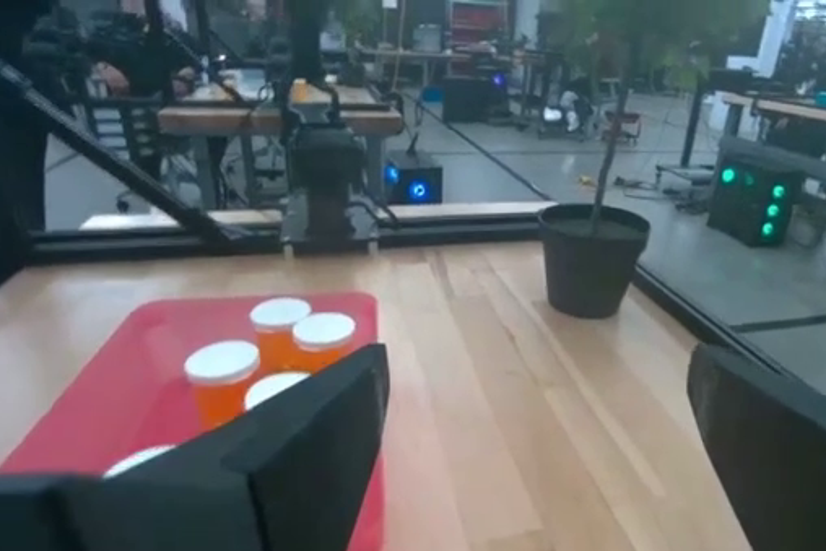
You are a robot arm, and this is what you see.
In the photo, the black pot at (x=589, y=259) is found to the right of the gripper.
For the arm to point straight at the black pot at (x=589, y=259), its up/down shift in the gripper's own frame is 10.0 centimetres down.
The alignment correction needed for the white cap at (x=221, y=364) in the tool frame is 18.8 centimetres left and 11.0 centimetres down.
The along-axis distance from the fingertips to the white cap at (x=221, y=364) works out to 20.8 centimetres.
